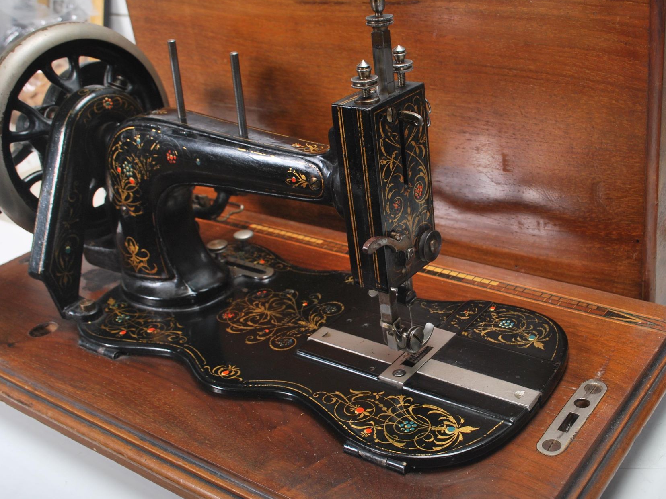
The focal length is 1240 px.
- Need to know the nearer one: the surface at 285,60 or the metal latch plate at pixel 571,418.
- The metal latch plate at pixel 571,418
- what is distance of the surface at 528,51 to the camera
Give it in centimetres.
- 80.2 centimetres
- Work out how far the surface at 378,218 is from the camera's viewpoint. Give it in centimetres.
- 68.6 centimetres
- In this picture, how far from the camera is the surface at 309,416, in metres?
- 0.731 metres
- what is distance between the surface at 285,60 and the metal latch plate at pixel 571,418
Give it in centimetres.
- 38.0 centimetres
